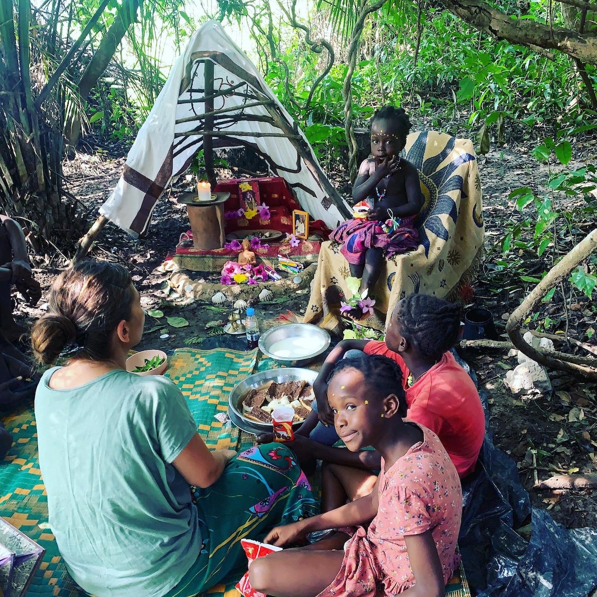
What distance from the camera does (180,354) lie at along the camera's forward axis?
11.8ft

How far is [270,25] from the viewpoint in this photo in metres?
5.22

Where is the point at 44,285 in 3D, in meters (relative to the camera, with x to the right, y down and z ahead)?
(-2.38, -0.12, 4.68)

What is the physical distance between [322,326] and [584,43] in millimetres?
2418

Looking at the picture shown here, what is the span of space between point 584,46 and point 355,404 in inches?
83.7

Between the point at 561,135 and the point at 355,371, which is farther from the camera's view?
the point at 561,135

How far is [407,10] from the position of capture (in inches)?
159

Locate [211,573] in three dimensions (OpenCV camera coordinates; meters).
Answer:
(-0.31, 0.98, 1.78)

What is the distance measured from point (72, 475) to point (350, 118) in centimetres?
391

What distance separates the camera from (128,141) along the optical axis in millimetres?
7715

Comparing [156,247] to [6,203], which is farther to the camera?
[156,247]

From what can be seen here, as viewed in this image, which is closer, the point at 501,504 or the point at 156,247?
the point at 501,504

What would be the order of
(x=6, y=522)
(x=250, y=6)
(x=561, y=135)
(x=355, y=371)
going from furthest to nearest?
(x=250, y=6) → (x=561, y=135) → (x=6, y=522) → (x=355, y=371)

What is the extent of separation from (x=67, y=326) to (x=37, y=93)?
172 inches

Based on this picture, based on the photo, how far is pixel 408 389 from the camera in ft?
7.09

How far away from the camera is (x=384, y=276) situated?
3.62 metres

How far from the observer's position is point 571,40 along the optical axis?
241 centimetres

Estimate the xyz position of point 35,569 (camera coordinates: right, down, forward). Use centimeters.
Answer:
(-89, 91, 168)

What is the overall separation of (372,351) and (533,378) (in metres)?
1.15

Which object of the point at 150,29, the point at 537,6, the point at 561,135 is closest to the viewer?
the point at 561,135

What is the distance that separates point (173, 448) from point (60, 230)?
14.0 ft

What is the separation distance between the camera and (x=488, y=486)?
2.19 metres

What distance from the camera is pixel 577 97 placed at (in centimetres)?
446
